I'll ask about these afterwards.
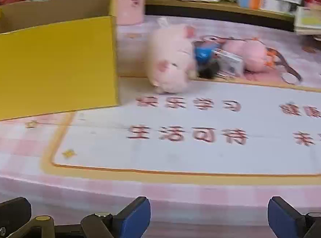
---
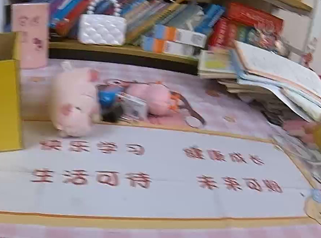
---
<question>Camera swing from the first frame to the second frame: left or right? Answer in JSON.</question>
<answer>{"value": "right"}</answer>
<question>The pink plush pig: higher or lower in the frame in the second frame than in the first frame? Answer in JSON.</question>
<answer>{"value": "lower"}</answer>
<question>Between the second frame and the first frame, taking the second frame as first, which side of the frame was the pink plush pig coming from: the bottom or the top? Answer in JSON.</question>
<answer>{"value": "the bottom"}</answer>
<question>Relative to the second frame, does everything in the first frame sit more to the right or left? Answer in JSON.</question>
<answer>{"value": "right"}</answer>
